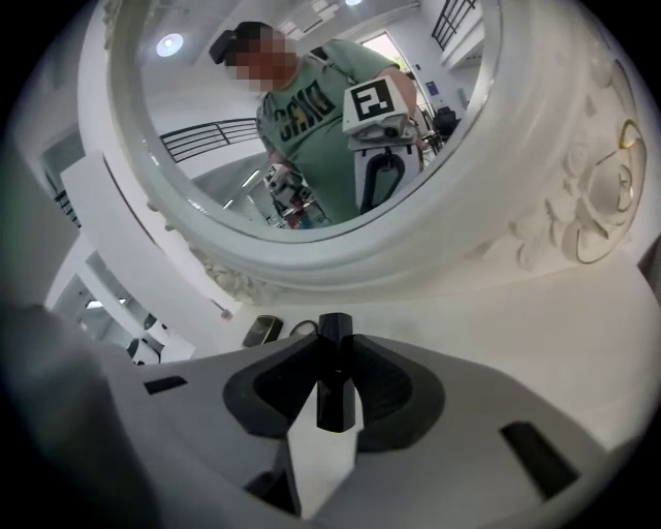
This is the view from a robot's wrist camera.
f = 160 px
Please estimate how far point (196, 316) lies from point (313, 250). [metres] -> Best guess: 0.85 m.
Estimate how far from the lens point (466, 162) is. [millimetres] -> The camera is 68 mm from point (466, 162).
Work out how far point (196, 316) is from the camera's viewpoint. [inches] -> It's roughly 24 in from the lens.
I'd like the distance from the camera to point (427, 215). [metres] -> About 0.09 m from the camera.
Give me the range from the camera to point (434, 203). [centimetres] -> I'd estimate 8 cm.
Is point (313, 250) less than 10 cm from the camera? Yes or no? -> No
